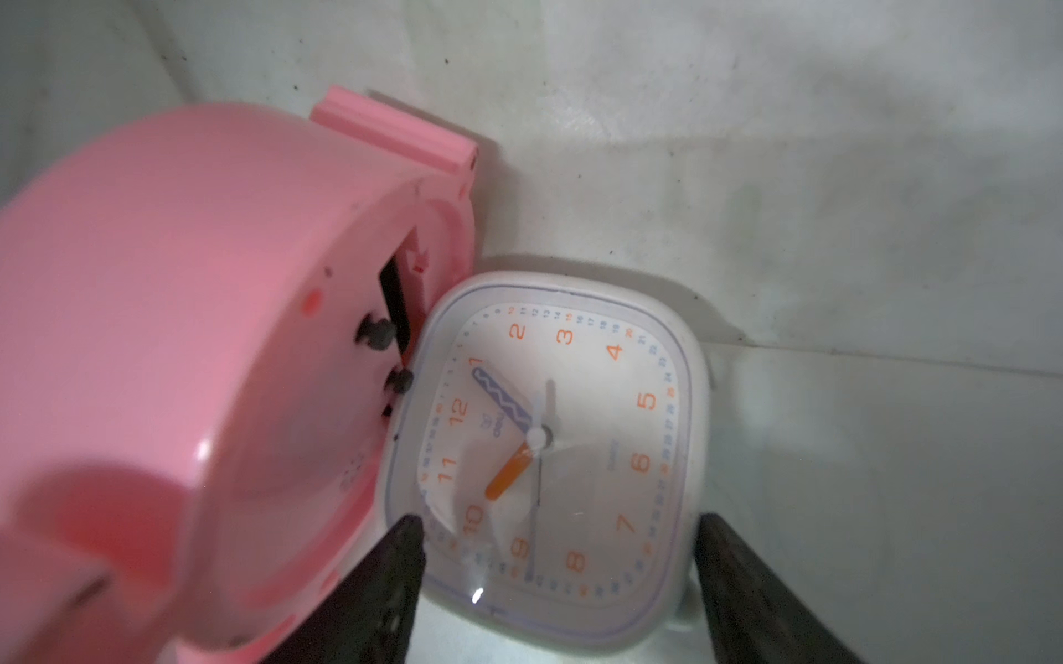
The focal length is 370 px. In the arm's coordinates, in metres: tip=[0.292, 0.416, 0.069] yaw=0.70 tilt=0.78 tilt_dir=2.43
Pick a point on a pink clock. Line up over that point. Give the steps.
Pink clock: pixel (172, 345)
Going straight down, the gripper lands at: (554, 528)
Error right in the image ≈ -0.048 m
Error up in the image ≈ 0.034 m
Image right, in the arm's axes = (cos(yaw), sin(yaw)) = (cos(0.70), sin(0.70)) = (0.765, 0.644)
Image up, in the arm's axes = (-sin(yaw), cos(yaw)) = (-0.644, 0.765)
Move = error right · image right + error up · image up = -0.048 · (0.765, 0.644) + 0.034 · (-0.644, 0.765) = (-0.059, -0.005) m
Goal = tip + move = (0.292, 0.416) + (-0.059, -0.005) = (0.233, 0.411) m
Length of the move = √((-0.059)² + (-0.005)²) = 0.059 m
Lined up already (within 0.02 m)? 0.059 ≥ 0.02, so no
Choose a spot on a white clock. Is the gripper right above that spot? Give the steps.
White clock: pixel (551, 449)
Going straight down, the gripper lands at: (554, 528)
Error right in the image ≈ 0.000 m
Error up in the image ≈ 0.020 m
Image right, in the arm's axes = (cos(yaw), sin(yaw)) = (cos(0.70), sin(0.70)) = (0.765, 0.644)
Image up, in the arm's axes = (-sin(yaw), cos(yaw)) = (-0.644, 0.765)
Move = error right · image right + error up · image up = 0.000 · (0.765, 0.644) + 0.020 · (-0.644, 0.765) = (-0.013, 0.015) m
Goal = tip + move = (0.292, 0.416) + (-0.013, 0.015) = (0.279, 0.431) m
Length of the move = √((-0.013)² + 0.015²) = 0.01985 m
Lined up (within 0.02 m)? 0.01985 < 0.02, so yes
